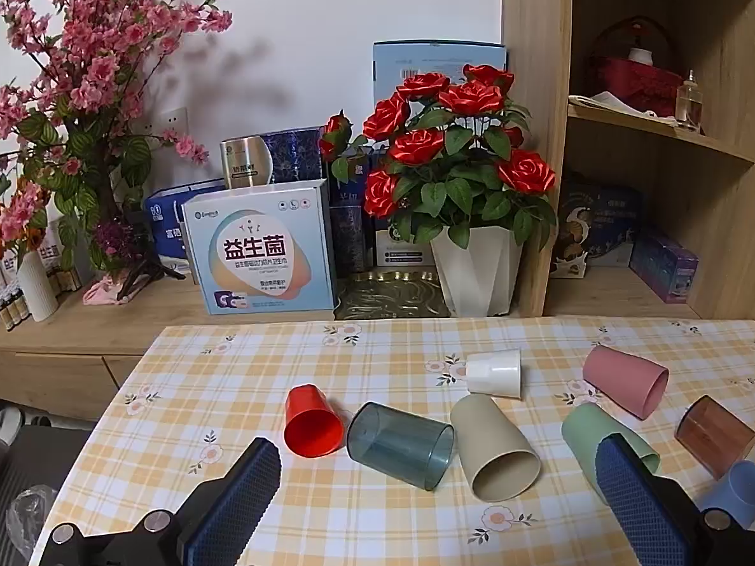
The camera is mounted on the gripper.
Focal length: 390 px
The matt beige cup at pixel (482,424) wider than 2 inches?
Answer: yep
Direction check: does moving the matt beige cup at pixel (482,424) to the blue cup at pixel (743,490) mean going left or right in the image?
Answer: right
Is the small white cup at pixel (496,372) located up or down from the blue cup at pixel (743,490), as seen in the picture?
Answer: up
